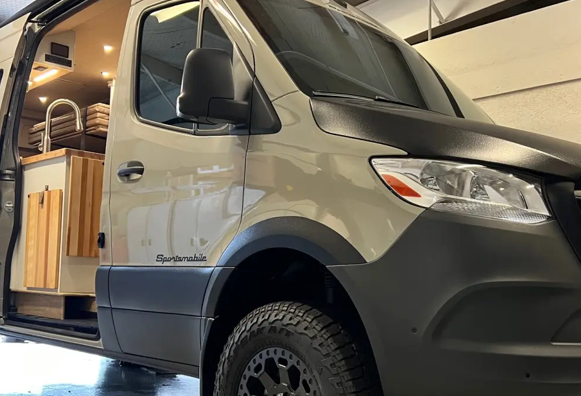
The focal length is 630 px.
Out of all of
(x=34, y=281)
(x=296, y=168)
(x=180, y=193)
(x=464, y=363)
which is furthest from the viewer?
(x=34, y=281)

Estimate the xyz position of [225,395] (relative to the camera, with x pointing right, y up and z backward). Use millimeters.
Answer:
(-230, -701, -2204)

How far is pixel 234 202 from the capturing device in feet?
7.67

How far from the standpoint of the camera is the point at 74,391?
175 inches

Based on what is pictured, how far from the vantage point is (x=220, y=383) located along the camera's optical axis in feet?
7.30

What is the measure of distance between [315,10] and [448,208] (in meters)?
1.39

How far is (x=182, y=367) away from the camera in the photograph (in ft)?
8.19

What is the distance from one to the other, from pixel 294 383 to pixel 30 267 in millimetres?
2572

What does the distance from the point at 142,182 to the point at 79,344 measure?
97cm

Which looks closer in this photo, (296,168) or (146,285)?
(296,168)

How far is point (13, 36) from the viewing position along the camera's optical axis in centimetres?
415

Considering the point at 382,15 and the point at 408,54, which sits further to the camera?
the point at 382,15

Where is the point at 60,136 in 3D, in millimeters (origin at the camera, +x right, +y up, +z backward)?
(-1720, 456, -4829)

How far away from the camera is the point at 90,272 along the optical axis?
3955mm

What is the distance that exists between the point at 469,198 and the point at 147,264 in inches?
57.7

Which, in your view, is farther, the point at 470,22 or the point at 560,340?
the point at 470,22

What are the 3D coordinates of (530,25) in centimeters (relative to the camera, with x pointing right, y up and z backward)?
(193, 138, -511)

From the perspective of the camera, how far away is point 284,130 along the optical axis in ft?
7.22

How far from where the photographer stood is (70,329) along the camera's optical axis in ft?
11.3

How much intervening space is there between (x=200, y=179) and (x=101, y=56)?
273 centimetres

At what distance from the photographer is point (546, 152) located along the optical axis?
187 centimetres

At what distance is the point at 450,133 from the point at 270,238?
2.24ft

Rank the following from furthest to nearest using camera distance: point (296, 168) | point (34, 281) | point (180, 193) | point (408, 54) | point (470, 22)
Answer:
point (470, 22) → point (34, 281) → point (408, 54) → point (180, 193) → point (296, 168)
